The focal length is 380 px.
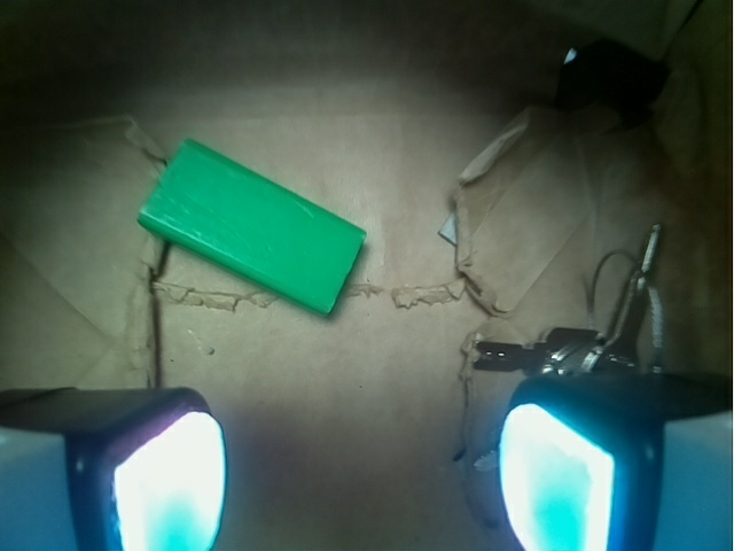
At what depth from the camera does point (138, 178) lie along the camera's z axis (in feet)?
0.402

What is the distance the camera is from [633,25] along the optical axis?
82 millimetres

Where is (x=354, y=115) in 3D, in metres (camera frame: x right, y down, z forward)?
(0.002, -0.059, 0.134)

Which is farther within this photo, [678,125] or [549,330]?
[549,330]

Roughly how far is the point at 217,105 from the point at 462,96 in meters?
0.089

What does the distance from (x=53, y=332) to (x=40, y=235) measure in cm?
3.2

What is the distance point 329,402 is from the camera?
0.123 metres

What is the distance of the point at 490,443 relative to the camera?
0.127 meters

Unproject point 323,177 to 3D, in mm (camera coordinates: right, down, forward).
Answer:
(-9, -36, 132)

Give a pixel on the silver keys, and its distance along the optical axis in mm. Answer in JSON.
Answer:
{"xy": [586, 343], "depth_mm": 129}

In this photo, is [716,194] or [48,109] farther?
[48,109]

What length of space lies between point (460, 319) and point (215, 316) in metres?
0.083

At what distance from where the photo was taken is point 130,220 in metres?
0.121

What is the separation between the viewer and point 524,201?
0.444ft

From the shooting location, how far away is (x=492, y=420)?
0.128 m

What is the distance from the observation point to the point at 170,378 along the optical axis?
0.118m
